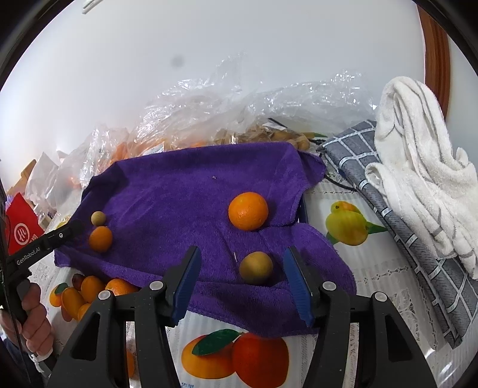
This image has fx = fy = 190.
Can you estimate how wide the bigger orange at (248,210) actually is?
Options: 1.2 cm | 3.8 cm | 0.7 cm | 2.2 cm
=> 3.8 cm
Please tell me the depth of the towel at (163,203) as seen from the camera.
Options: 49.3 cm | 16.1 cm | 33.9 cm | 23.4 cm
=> 23.4 cm
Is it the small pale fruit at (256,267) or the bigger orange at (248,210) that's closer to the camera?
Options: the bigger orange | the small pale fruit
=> the small pale fruit
